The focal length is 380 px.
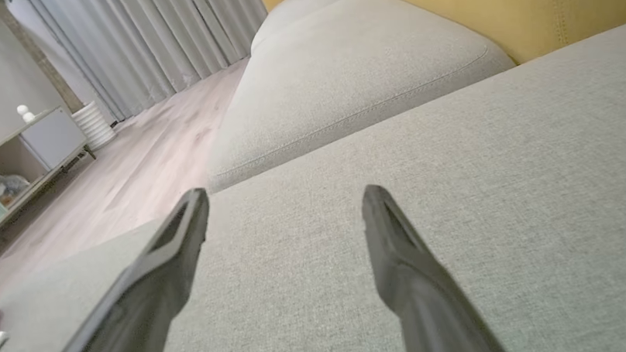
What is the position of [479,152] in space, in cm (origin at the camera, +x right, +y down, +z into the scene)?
(13.2, -1.9, 31.5)

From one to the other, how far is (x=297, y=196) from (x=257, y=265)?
0.299 feet

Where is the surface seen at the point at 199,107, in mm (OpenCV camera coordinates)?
(-835, -500, 2739)

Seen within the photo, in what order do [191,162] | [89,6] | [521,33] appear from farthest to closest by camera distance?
[89,6] > [191,162] > [521,33]

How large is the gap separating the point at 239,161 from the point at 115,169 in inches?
84.00

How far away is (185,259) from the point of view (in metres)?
0.083

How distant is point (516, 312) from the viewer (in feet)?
0.666

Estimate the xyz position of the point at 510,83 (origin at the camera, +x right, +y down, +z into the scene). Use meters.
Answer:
(0.200, -0.095, 0.403)

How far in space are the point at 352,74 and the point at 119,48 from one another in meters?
3.703

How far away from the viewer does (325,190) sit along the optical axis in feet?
1.189

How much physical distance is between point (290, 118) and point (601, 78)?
432mm

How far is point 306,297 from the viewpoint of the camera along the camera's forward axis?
0.870ft

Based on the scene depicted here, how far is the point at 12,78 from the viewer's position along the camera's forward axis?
2846 mm

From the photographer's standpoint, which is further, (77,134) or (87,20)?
(87,20)

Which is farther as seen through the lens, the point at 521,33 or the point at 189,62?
the point at 189,62

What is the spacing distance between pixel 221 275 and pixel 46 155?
9.230 ft

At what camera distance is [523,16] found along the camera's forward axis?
56.5 centimetres

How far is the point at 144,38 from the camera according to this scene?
3569mm

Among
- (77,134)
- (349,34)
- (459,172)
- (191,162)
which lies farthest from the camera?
(77,134)

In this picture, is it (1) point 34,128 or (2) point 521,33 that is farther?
(1) point 34,128

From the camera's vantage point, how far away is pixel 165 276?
76mm

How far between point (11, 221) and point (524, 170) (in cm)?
320.4

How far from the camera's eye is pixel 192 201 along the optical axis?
0.100m
